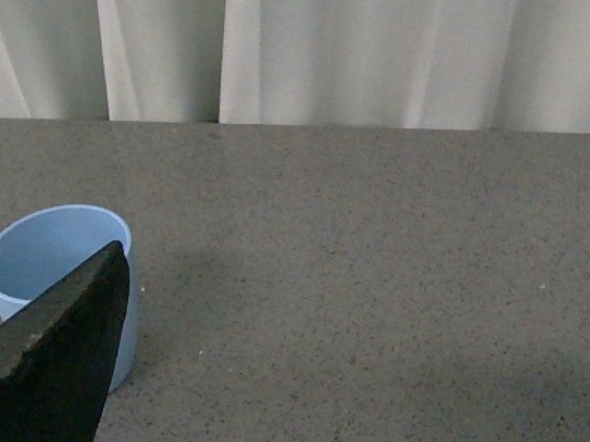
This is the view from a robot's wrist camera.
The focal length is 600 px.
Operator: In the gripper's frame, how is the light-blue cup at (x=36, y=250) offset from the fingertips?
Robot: Move 0.179 m left, 0.170 m down and 0.202 m forward.
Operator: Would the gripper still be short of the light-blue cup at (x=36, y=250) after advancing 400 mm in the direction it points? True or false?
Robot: false
